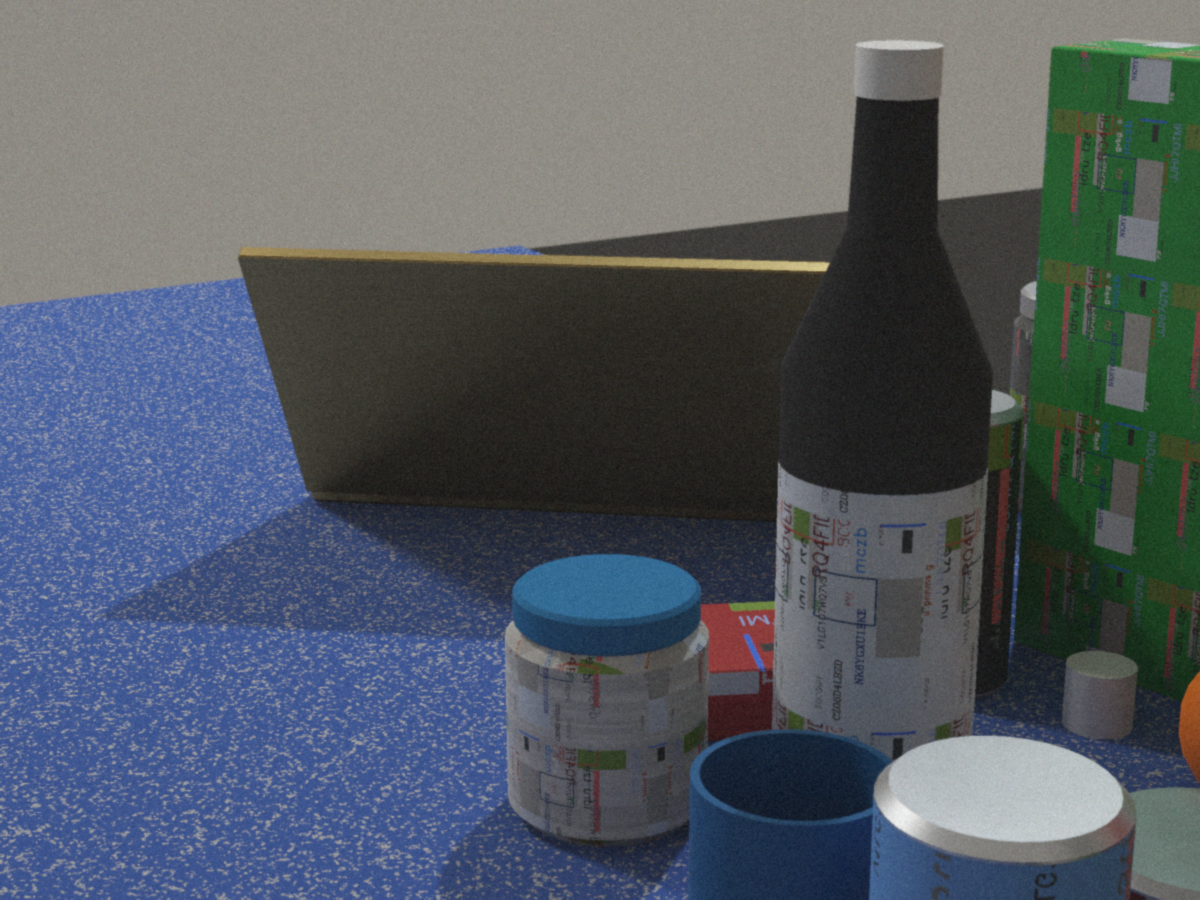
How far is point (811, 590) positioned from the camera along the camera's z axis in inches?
28.15

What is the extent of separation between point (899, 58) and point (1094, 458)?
0.29 metres

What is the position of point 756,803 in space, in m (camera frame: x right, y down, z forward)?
(0.053, 0.121, 0.676)

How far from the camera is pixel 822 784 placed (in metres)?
0.67

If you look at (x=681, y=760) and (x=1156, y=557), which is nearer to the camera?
(x=681, y=760)

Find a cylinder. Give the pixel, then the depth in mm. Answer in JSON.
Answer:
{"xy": [1099, 694], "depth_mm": 842}

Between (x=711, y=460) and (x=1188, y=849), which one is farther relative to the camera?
(x=711, y=460)

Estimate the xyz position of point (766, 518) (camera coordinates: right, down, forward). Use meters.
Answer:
(0.094, 0.039, 1.114)

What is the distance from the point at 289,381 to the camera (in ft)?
3.54

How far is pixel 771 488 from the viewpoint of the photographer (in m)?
1.10

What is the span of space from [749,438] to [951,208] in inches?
207.69

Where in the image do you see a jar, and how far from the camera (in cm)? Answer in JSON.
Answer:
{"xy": [605, 698], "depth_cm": 73.5}

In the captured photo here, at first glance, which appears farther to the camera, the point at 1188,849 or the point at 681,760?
the point at 681,760

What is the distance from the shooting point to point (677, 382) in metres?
1.04

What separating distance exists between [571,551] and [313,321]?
7.28 inches

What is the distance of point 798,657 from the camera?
0.73 metres

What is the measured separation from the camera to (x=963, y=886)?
21.29 inches

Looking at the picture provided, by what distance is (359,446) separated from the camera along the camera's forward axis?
111.2 centimetres

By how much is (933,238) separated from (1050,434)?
0.24 metres
